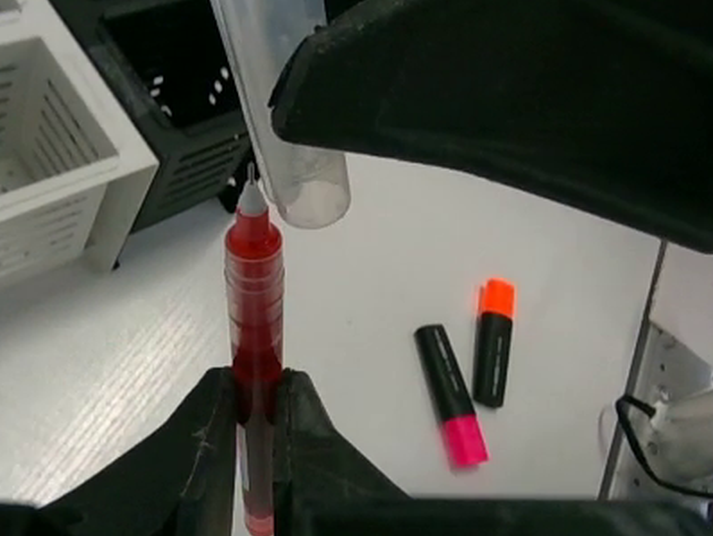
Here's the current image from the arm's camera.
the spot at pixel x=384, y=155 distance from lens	0.092 metres
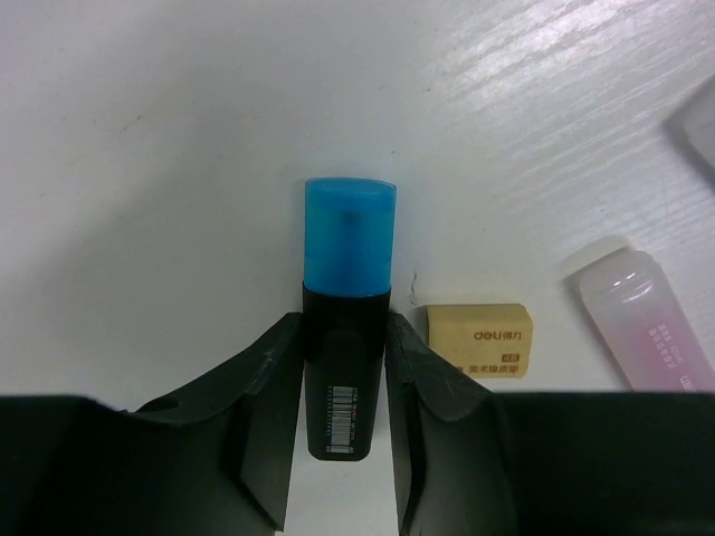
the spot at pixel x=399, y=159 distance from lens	0.129 metres
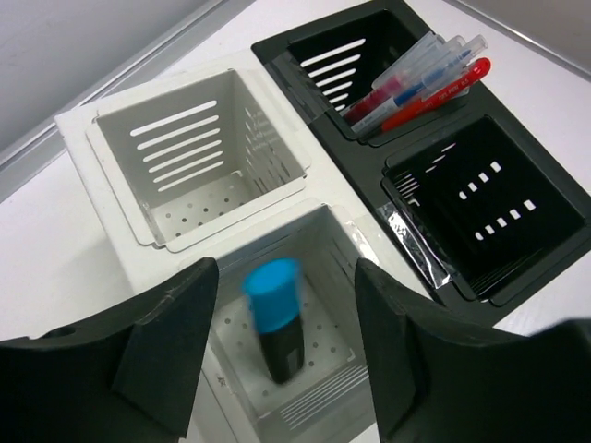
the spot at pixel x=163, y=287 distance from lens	0.108 metres
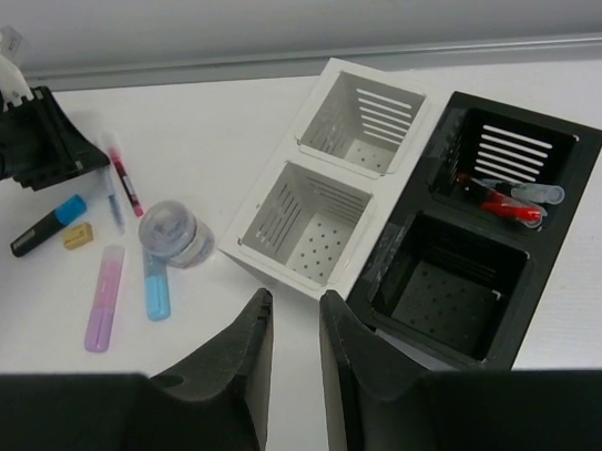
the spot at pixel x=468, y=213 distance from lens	0.291 metres
